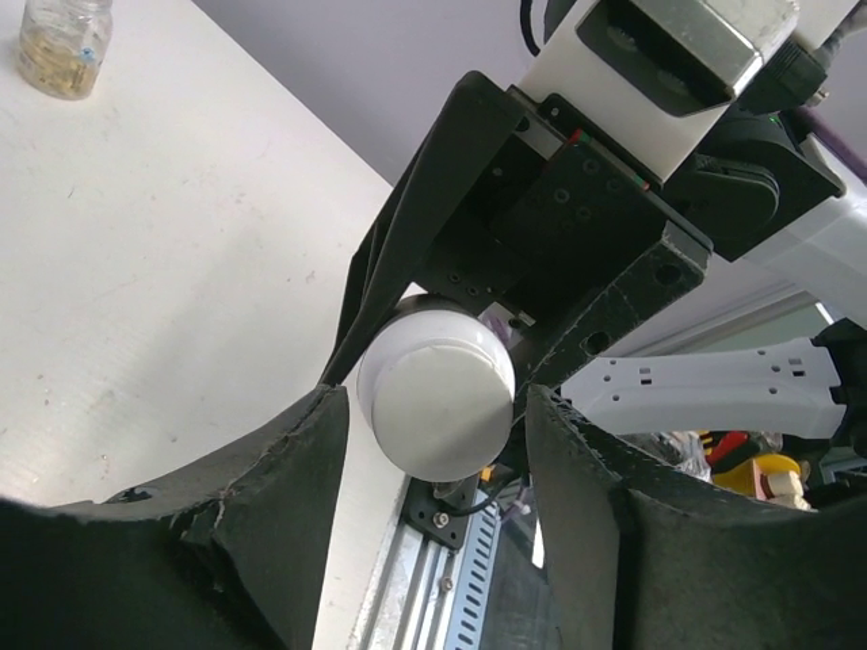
Distance the end effector must still advance to draw level with the vial (millimeters)? Use a full sentence. The fingertips would draw level with the vial after a forward move of 314 millimeters.
distance left right from fingers to the vial (millimeters)? Use a full sentence. For the fingers to line up with the vial, the hand should shift 268 millimeters left.
